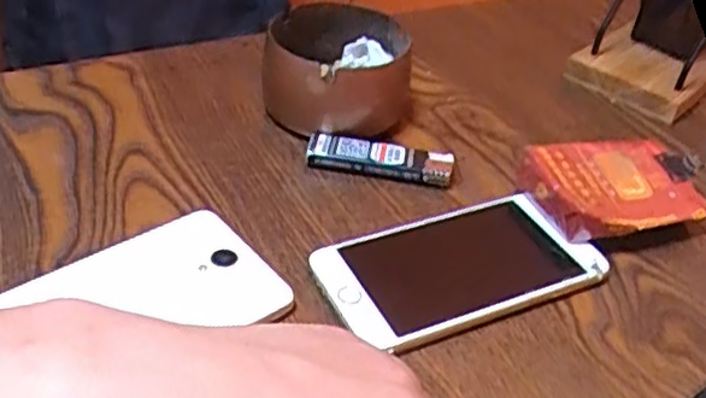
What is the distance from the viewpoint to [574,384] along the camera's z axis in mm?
316

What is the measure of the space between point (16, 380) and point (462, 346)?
201 mm

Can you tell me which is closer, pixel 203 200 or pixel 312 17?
pixel 203 200

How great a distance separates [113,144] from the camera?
1.326ft

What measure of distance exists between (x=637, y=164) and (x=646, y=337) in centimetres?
10.4

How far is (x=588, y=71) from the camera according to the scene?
513mm

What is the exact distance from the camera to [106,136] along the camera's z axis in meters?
0.414

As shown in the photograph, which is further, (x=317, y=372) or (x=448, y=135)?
(x=448, y=135)

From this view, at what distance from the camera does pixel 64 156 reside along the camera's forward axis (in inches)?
16.18

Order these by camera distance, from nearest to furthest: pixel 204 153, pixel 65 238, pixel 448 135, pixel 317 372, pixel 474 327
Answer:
pixel 317 372
pixel 474 327
pixel 65 238
pixel 204 153
pixel 448 135

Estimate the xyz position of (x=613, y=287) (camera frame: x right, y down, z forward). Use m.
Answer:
(0.124, 0.042, 0.362)

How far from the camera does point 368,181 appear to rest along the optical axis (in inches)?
16.11

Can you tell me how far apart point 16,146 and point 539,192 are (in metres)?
0.292

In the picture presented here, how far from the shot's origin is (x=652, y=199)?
39.8 cm

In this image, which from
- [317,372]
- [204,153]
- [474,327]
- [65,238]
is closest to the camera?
[317,372]

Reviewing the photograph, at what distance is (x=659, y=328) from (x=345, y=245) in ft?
0.489

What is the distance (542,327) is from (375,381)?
15.5 cm

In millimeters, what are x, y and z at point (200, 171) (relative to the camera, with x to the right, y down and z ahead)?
(-80, -14, 393)

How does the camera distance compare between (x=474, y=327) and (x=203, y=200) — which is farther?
(x=203, y=200)

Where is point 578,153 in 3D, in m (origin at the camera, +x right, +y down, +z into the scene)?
(0.119, -0.024, 0.401)

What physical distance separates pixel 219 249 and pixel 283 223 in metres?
0.042

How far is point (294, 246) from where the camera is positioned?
1.176 feet

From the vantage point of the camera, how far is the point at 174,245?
13.33 inches
